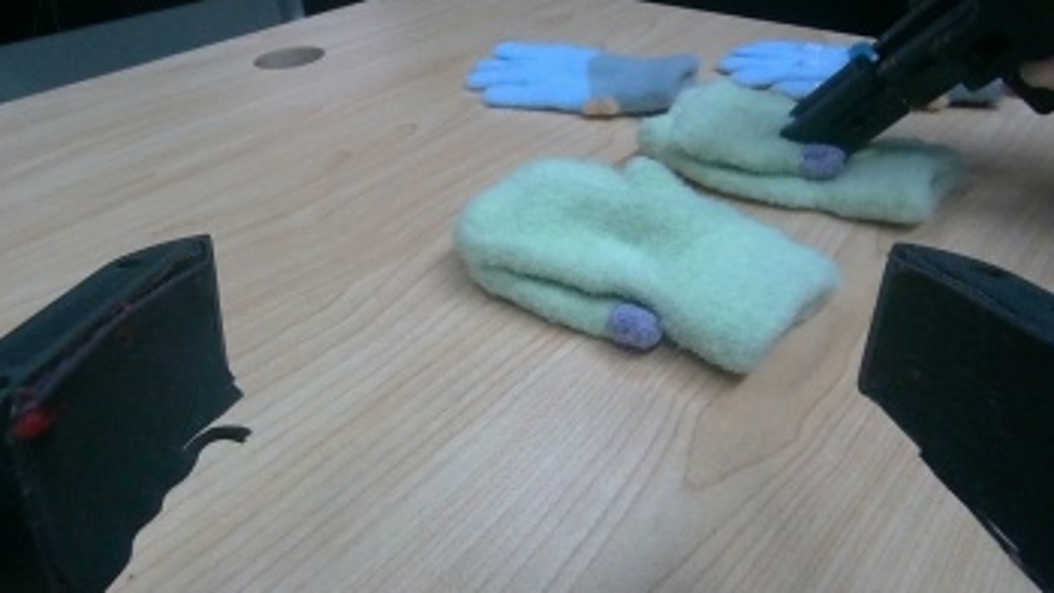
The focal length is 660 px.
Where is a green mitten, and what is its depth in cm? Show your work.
Position in the image: (594, 242)
Endpoints: (489, 190), (791, 326)
Span in the image = √((791 − 489)² + (326 − 190)²) = 331 px
Physical span ≈ 10.3 cm
Depth = focal length × physical span ÷ span in the image = 660 × 10.3 ÷ 331 = 20.5 cm
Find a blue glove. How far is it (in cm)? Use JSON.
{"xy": [540, 76], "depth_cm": 37.4}
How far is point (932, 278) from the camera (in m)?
0.080
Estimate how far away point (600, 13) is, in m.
0.506
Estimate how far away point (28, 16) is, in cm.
146.1
